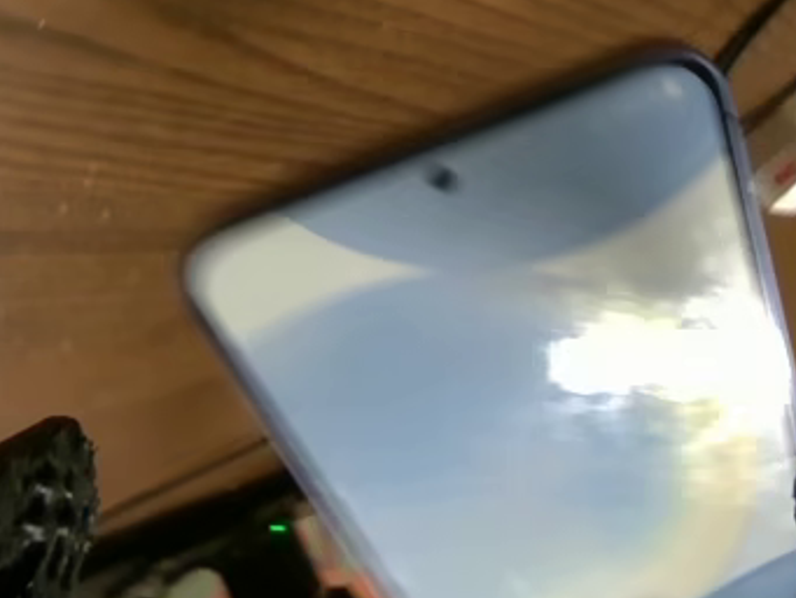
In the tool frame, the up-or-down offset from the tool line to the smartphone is 0.3 cm up.
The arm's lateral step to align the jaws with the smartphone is 1.1 cm right.
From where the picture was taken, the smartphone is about 11.0 cm away.
